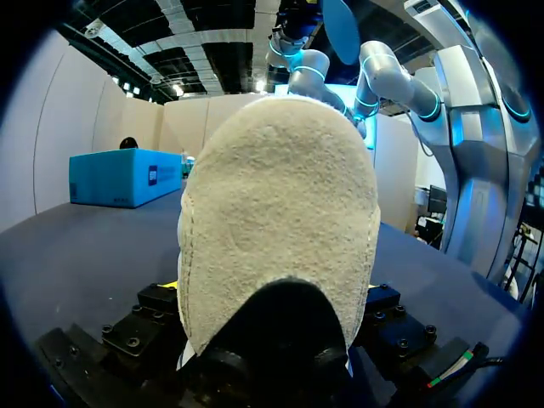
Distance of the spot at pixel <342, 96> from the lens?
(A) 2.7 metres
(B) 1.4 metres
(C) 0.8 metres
(B) 1.4 metres
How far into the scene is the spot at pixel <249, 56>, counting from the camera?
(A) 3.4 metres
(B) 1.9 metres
(A) 3.4 metres
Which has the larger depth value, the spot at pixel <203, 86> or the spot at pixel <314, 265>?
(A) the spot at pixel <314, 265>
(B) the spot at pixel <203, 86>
(B) the spot at pixel <203, 86>
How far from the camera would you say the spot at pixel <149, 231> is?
0.2 metres
